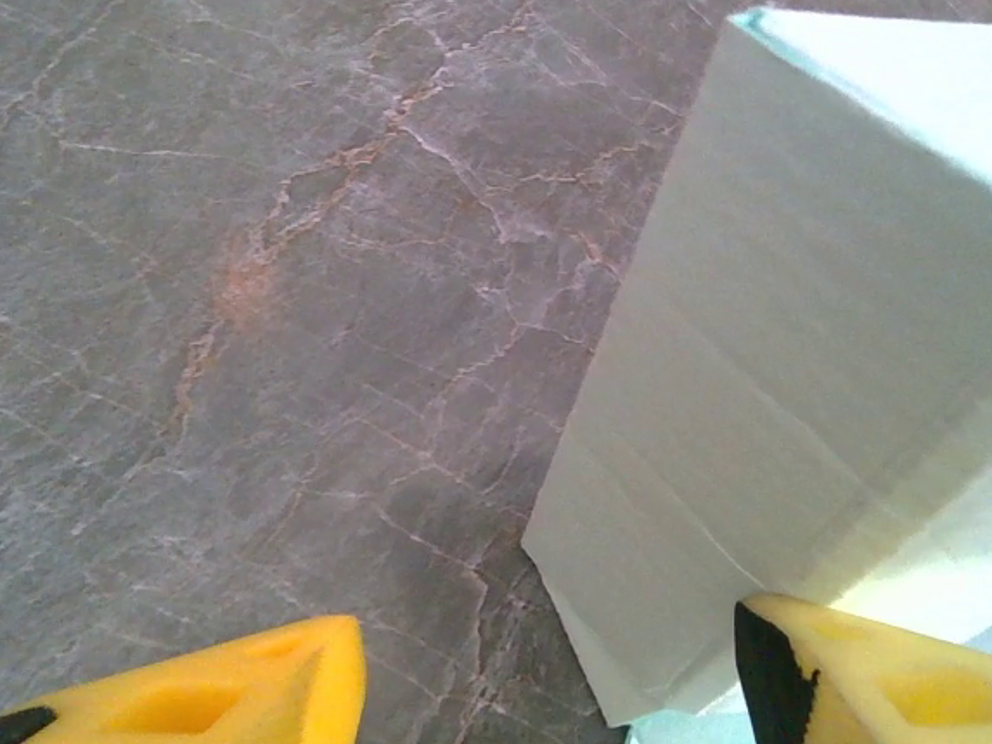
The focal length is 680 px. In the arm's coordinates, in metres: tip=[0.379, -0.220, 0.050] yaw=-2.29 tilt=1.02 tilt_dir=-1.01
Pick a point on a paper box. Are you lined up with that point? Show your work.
Paper box: pixel (814, 341)
Spot straight below the gripper: (472, 659)
Gap right in the picture ≈ 0.009 m
Gap up in the picture ≈ 0.023 m
Picture right, in the arm's axes = (cos(yaw), sin(yaw)) = (cos(-2.29), sin(-2.29)) = (-0.659, -0.752)
Picture up, in the arm's axes = (-sin(yaw), cos(yaw)) = (0.752, -0.659)
Move = gap right × picture right + gap up × picture up = 0.009 × (-0.659, -0.752) + 0.023 × (0.752, -0.659) = (0.011, -0.022) m
Goal = tip + move = (0.379, -0.220) + (0.011, -0.022) = (0.390, -0.242) m
Length of the move = √(0.011² + (-0.022)²) = 0.025 m
Lined up (within 0.02 m)? 0.025 ≥ 0.02, so no
